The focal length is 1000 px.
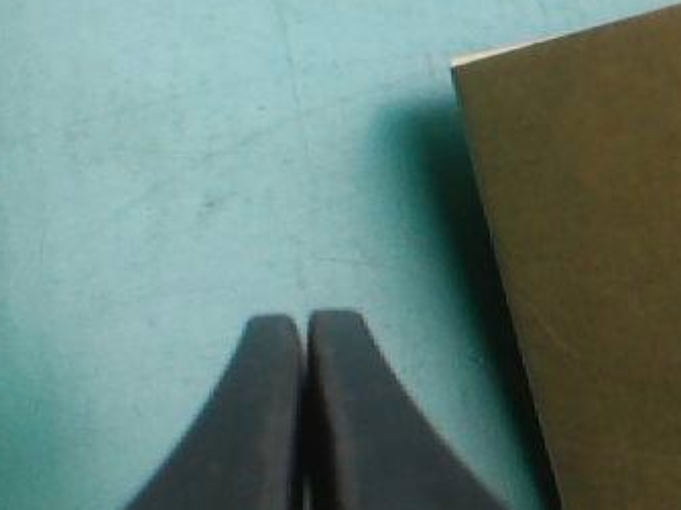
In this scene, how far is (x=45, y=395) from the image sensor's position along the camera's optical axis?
26.3 centimetres

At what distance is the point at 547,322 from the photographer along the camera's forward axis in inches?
11.06

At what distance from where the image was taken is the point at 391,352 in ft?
0.987

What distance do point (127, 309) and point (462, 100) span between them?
0.108 m

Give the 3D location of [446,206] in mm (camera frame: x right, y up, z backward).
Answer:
(33, 15, -314)

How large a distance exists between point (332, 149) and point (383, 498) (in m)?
0.227

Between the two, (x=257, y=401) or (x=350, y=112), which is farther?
(x=350, y=112)

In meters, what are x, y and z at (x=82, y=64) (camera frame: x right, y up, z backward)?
(-0.073, 0.054, -0.277)

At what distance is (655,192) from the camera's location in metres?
0.240

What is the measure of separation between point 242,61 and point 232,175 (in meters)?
0.035

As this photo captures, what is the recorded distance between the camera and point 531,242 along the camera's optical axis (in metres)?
0.275

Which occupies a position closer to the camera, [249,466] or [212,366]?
[249,466]

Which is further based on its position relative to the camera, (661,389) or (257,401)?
(661,389)

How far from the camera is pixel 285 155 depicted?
0.973 ft

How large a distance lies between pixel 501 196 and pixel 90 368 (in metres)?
0.119

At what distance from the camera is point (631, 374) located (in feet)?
0.870

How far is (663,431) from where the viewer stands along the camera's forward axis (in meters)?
0.263

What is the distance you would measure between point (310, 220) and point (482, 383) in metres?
0.071

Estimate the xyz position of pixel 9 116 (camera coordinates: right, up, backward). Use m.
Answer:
(-0.090, 0.037, -0.268)

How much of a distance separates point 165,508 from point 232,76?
0.744 feet

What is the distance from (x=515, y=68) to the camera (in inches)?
10.20
